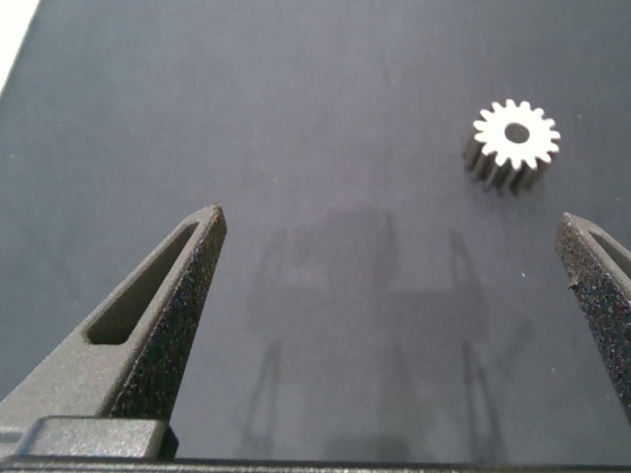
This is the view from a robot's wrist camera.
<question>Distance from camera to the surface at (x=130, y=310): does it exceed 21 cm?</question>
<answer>no</answer>
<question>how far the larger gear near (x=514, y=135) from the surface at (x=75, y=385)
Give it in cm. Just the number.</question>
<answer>25.9</answer>
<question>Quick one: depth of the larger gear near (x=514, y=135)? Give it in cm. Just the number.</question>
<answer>25.5</answer>
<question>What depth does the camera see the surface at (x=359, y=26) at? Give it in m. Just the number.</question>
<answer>0.336</answer>
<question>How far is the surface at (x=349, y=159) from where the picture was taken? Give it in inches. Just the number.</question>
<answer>11.2</answer>
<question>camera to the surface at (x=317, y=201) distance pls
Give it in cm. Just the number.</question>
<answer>27.5</answer>
